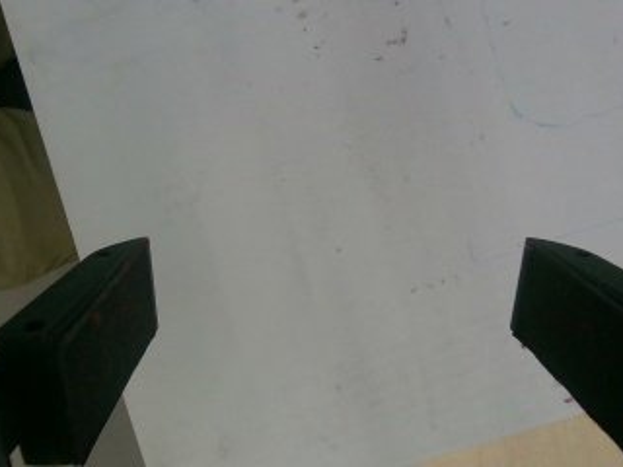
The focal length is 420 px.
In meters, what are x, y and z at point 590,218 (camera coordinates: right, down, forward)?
(0.188, -0.010, 0.292)

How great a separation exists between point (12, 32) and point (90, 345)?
0.954 feet

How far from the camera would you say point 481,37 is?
283 millimetres

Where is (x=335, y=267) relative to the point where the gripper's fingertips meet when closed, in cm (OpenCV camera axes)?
(1.2, 1.6, 16.9)

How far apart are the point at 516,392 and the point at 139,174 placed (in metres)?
0.292

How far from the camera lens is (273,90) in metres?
0.275

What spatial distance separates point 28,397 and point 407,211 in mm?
250

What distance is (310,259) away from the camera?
280mm

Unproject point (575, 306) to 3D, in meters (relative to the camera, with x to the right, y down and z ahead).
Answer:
(0.049, 0.014, 0.081)

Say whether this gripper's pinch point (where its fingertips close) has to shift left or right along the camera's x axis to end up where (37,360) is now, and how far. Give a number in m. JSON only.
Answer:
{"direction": "left", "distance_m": 0.043}

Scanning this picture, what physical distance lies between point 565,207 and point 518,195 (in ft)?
0.109

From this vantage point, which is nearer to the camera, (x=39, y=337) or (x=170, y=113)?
(x=39, y=337)

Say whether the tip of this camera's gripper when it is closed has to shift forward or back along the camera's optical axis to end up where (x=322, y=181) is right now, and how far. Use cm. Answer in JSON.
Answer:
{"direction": "forward", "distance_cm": 16.7}

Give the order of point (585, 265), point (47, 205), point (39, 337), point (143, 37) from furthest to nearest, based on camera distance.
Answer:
point (47, 205) → point (143, 37) → point (585, 265) → point (39, 337)

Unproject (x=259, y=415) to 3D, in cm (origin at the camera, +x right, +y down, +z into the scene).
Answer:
(-3.5, 12.2, 28.1)

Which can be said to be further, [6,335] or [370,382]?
[370,382]

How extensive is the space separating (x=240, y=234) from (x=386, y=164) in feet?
0.350

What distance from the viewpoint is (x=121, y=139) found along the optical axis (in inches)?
10.61

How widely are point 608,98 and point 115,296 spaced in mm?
334

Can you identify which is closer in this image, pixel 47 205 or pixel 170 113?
pixel 170 113

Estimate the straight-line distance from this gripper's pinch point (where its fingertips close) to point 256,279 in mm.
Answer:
172

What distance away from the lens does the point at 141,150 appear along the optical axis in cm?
27.1

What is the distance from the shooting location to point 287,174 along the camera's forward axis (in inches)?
10.92

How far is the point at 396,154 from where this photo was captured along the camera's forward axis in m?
0.282

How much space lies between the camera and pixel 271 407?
0.924 feet

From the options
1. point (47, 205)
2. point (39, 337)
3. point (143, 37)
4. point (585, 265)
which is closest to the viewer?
point (39, 337)

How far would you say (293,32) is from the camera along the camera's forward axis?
0.900 ft
